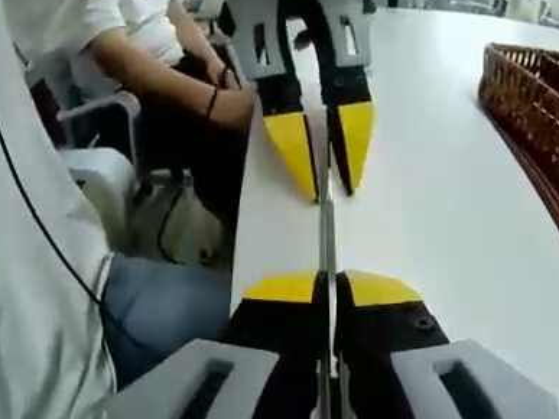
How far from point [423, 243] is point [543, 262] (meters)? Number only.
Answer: 0.071
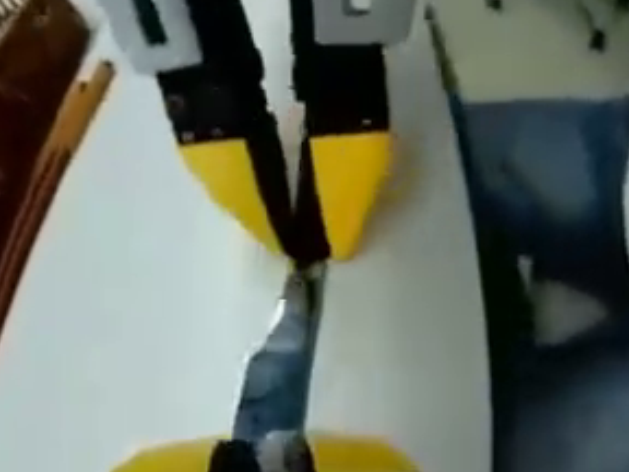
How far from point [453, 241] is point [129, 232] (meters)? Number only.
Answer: 0.117
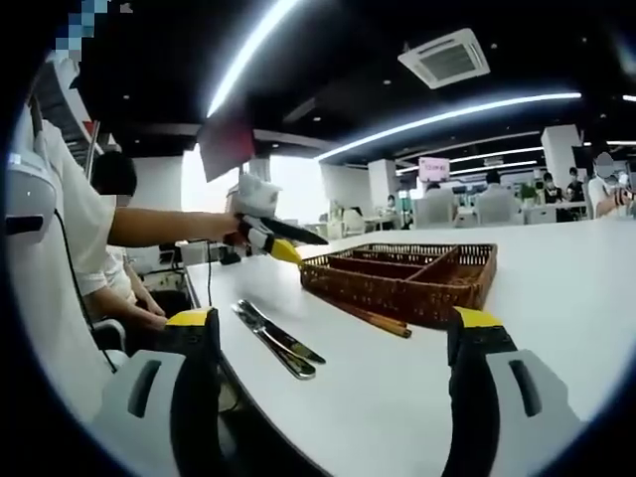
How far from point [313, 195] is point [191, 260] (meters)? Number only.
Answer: 3.165
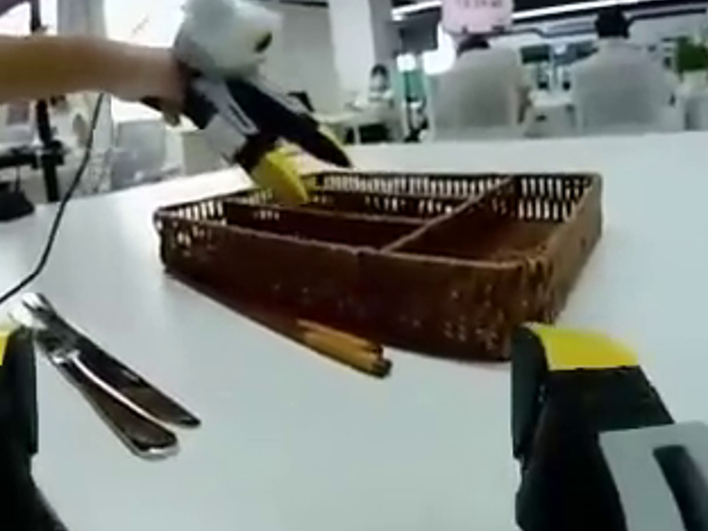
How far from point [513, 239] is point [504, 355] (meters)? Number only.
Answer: 0.190
